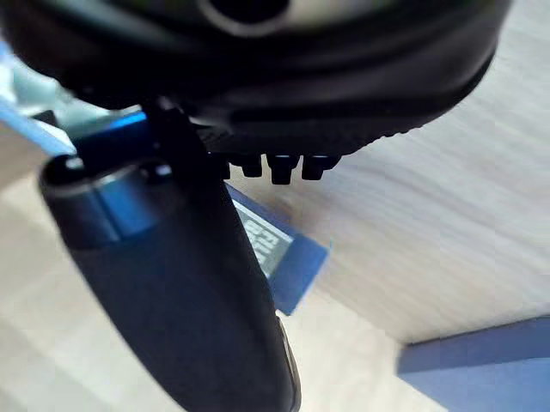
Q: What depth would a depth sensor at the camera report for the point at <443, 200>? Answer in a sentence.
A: In camera coordinates, the point at <443, 200> has a depth of 202 millimetres.
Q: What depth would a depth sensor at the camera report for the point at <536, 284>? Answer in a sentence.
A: In camera coordinates, the point at <536, 284> has a depth of 211 millimetres.
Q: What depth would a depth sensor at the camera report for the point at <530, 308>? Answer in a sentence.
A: In camera coordinates, the point at <530, 308> has a depth of 232 millimetres.
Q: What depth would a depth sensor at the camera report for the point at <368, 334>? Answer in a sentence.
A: In camera coordinates, the point at <368, 334> has a depth of 401 millimetres.
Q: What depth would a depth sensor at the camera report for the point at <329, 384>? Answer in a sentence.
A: In camera coordinates, the point at <329, 384> has a depth of 360 millimetres.
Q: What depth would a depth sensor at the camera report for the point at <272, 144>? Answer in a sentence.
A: In camera coordinates, the point at <272, 144> has a depth of 70 millimetres.
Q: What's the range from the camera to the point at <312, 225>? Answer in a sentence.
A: From the look of it, the point at <312, 225> is 326 millimetres from the camera.
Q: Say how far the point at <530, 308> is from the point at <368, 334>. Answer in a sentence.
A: Going straight from the point at <530, 308> to the point at <368, 334> covers 218 millimetres.
